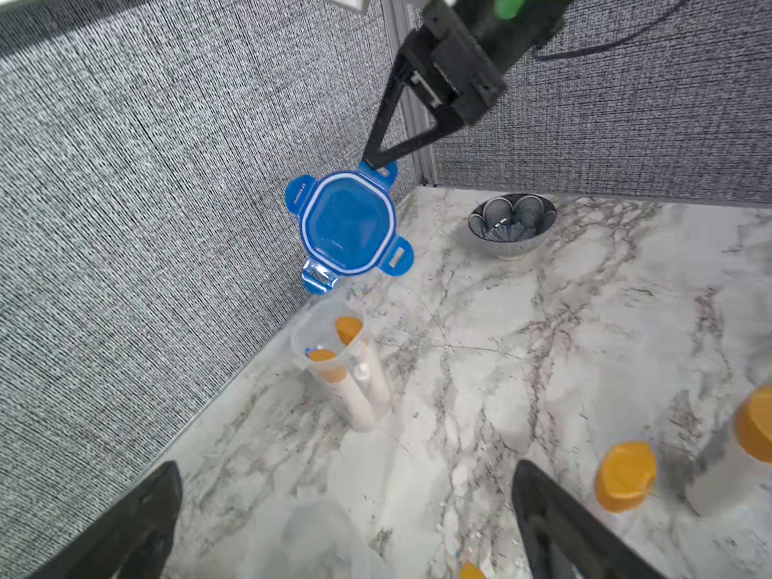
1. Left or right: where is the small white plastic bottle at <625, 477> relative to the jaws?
right
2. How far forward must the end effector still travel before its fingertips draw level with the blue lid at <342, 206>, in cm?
21.8 centimetres
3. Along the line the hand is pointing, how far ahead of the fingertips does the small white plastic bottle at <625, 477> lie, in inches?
2.4 inches
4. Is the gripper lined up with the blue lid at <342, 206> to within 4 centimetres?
yes
